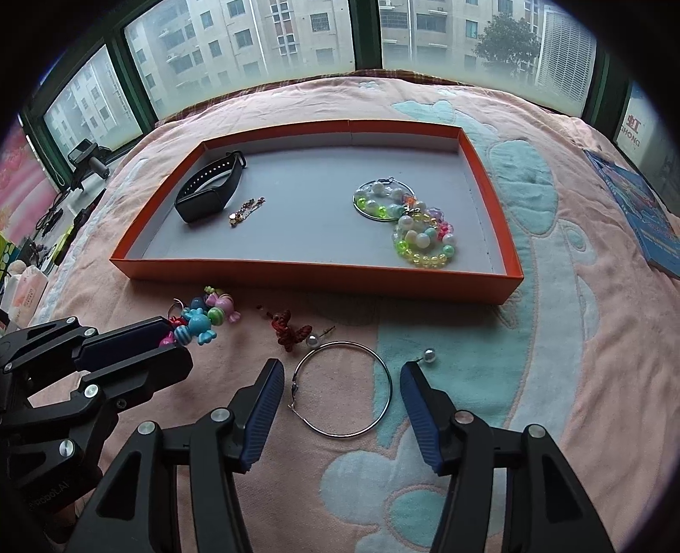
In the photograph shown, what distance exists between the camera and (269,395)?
0.306 feet

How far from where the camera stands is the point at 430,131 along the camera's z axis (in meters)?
0.225

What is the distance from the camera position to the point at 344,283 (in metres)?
0.137

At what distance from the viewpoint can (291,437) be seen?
10.7 cm

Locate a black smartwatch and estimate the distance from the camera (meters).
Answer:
(209, 191), 0.194 meters

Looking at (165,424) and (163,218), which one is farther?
(163,218)

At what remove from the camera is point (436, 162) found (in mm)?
223

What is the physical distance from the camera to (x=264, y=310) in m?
0.149

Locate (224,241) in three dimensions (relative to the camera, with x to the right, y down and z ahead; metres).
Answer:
(-0.090, -0.028, 0.189)

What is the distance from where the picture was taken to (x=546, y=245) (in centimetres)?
15.8

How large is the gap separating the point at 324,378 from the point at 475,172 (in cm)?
19.3

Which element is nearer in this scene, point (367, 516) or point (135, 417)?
point (367, 516)

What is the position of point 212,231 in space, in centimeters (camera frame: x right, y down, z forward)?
(-10.6, -3.9, 19.9)

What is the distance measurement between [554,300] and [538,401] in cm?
7.1

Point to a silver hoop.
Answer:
(344, 393)

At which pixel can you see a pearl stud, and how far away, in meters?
(430, 355), 0.120 meters

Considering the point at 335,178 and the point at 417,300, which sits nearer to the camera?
the point at 417,300

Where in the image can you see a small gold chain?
(245,212)

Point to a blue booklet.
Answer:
(638, 212)

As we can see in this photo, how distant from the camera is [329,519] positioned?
8.0 centimetres

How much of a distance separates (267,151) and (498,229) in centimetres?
24.9

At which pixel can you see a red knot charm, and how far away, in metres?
(290,332), 0.128 metres
